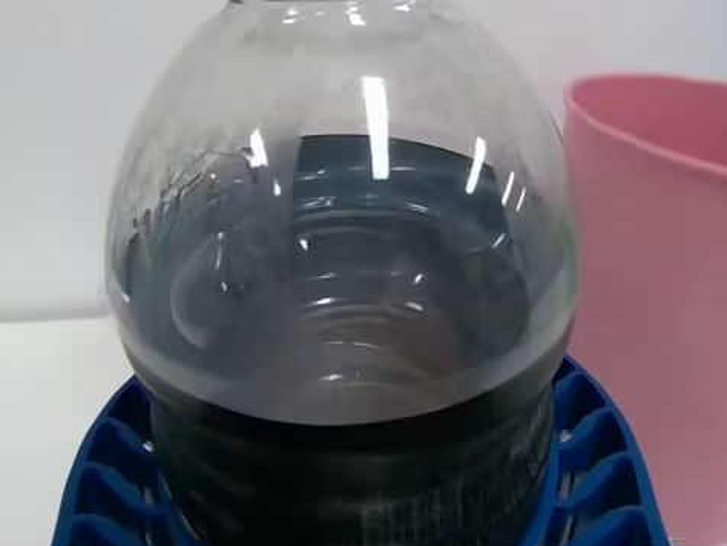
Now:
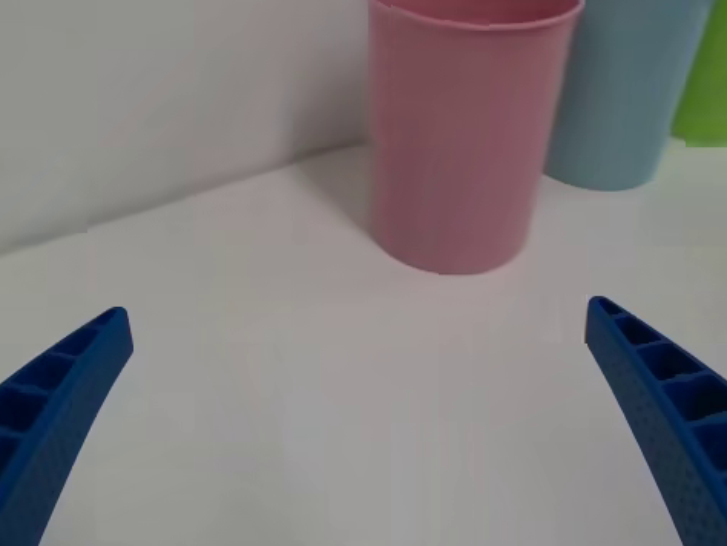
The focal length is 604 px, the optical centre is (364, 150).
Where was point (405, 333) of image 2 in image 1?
out of view
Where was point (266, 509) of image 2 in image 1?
out of view
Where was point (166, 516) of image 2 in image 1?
out of view
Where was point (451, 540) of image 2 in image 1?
out of view
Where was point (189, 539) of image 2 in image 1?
out of view
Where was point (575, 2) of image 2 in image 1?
out of view
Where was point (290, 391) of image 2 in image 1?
out of view
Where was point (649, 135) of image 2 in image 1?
out of view
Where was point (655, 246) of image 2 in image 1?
out of view
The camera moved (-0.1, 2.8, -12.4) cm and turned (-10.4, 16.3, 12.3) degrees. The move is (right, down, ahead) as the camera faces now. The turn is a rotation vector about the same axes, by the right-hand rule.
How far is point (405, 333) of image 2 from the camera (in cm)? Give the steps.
In image 1: out of view, so can't triangulate
Estimated depth ~ 45.0 cm
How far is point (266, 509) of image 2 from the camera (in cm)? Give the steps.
In image 1: out of view, so can't triangulate
Estimated depth ~ 33.7 cm
